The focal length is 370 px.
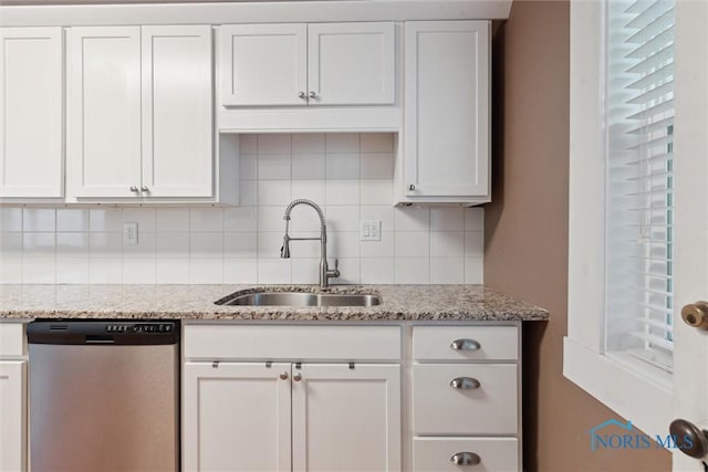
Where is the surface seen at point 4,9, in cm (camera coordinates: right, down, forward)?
(-157, -102, 166)

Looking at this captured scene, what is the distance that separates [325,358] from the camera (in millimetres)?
1370

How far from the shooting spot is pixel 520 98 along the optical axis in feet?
4.91

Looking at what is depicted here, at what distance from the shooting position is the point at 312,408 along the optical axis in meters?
1.37

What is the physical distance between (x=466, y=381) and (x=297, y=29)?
1.63m

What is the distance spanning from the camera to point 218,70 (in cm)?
168

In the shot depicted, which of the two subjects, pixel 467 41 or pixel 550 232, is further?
pixel 467 41

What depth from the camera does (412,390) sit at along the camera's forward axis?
54.2 inches

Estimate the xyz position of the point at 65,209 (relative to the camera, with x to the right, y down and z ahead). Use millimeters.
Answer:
(-1572, -145, 2016)

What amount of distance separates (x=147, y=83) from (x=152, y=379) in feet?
4.21

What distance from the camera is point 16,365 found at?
1377mm

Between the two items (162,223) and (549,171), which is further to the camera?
(162,223)

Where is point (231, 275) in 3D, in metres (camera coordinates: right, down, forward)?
(-0.67, 0.22, 2.03)

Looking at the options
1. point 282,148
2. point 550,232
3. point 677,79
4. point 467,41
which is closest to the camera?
point 677,79

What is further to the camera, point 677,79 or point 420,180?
point 420,180

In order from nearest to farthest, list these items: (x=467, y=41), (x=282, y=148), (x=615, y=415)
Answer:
(x=615, y=415) < (x=467, y=41) < (x=282, y=148)

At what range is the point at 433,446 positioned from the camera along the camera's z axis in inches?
53.7

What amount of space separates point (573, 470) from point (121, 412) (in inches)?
61.0

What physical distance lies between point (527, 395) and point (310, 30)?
5.90 ft

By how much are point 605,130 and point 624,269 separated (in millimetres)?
358

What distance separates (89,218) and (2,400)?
0.97 metres

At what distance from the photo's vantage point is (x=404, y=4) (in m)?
1.59

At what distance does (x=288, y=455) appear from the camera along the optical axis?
137 cm
